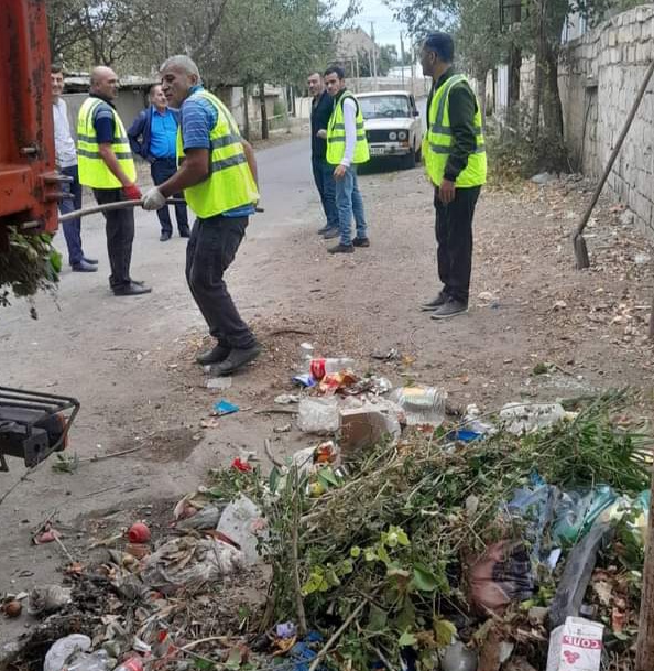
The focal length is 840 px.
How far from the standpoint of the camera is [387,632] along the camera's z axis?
2.59 metres

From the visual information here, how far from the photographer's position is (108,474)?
4222 mm

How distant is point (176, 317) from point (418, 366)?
2263mm

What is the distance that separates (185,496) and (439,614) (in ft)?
5.17

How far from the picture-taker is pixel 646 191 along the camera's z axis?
27.3 feet

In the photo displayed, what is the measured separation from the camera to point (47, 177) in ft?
9.25

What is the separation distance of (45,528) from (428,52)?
4232mm

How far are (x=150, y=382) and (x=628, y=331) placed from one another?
10.4 feet

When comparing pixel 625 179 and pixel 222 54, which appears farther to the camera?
pixel 222 54

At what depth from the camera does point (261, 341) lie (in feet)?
19.4

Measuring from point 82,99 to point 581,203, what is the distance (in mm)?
10738

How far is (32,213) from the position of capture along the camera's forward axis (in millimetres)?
2778

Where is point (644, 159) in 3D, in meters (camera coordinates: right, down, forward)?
(3.22, -1.78, 8.52)

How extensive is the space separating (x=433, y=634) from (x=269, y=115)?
37.7 meters

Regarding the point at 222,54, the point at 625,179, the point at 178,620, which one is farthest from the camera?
the point at 222,54

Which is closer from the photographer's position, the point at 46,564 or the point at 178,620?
the point at 178,620

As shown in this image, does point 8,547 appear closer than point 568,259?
Yes

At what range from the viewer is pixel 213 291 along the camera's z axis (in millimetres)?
5291

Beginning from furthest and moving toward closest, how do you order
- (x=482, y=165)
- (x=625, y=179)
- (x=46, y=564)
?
(x=625, y=179)
(x=482, y=165)
(x=46, y=564)

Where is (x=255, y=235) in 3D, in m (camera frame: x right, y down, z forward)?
(-0.88, -1.24, 10.47)

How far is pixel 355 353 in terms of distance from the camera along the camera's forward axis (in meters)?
5.67

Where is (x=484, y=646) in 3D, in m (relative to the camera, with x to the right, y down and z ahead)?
(0.48, 0.95, 2.54)

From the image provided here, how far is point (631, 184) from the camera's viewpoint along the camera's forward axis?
30.0 feet
